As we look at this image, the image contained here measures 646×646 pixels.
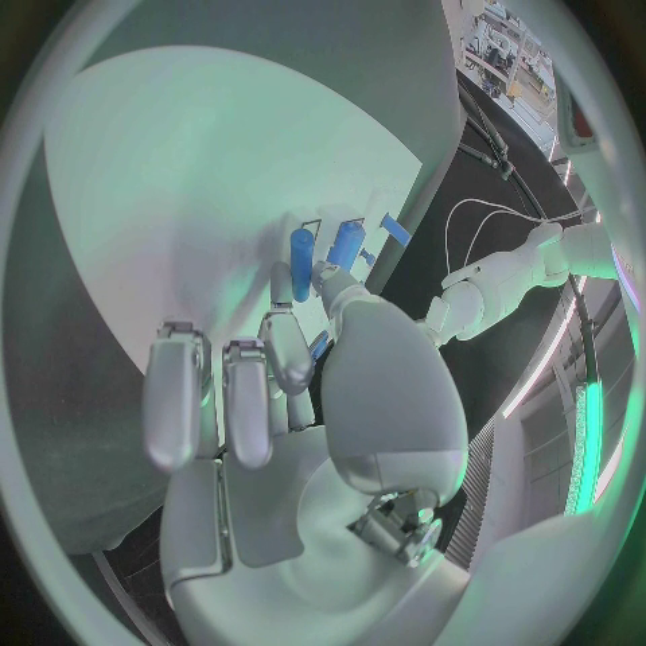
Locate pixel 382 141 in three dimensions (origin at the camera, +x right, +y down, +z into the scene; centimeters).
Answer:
(6.3, -13.6, 13.2)

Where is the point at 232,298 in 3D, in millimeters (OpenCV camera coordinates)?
(-57, -13, 115)

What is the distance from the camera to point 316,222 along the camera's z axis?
0.12 metres

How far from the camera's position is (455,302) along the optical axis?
28.2 centimetres

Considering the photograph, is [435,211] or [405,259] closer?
[435,211]

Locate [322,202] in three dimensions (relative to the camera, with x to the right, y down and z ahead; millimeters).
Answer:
(5, -73, 127)

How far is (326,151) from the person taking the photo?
0.10 metres

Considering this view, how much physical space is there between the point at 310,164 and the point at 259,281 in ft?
0.24

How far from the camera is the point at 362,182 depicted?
14.9cm

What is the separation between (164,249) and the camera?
0.06 meters

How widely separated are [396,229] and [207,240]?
0.736ft

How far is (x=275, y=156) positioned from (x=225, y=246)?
0.153 feet

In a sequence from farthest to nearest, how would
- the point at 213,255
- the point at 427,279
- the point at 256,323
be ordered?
the point at 427,279, the point at 256,323, the point at 213,255

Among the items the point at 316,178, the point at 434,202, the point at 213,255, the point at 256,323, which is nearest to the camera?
the point at 213,255

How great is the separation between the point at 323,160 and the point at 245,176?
2.22 inches

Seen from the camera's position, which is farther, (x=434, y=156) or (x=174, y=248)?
(x=434, y=156)

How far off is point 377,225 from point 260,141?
8.41 inches

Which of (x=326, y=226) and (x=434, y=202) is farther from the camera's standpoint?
(x=434, y=202)

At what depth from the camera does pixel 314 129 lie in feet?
0.27

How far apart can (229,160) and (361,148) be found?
0.356 feet

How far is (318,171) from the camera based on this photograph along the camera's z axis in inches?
4.12

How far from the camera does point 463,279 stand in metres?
0.29

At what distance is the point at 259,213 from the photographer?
3.64 inches
